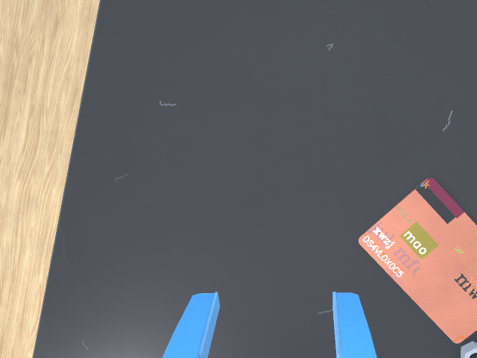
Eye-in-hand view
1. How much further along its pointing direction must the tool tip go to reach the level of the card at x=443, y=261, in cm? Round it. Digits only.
9
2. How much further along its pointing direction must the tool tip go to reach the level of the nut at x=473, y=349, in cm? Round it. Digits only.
6
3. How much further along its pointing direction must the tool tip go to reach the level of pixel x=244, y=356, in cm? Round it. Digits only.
7
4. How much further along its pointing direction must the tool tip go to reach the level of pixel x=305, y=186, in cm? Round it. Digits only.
11
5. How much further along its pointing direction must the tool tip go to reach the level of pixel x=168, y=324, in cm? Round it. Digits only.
8
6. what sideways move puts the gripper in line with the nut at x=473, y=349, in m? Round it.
right 0.10
